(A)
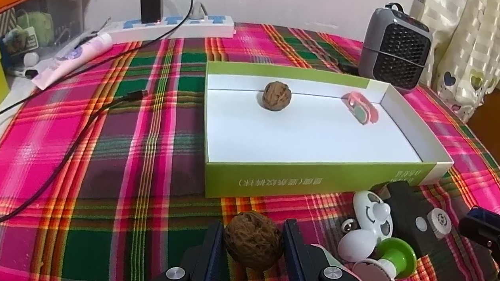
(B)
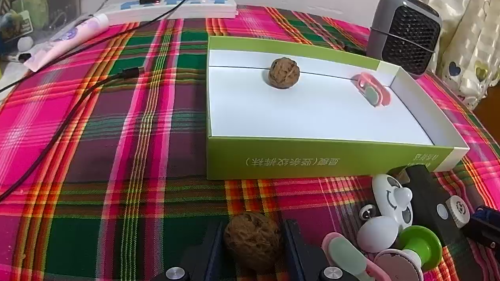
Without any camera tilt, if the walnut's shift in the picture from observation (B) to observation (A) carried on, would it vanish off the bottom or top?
bottom
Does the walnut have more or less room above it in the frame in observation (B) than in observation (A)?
less
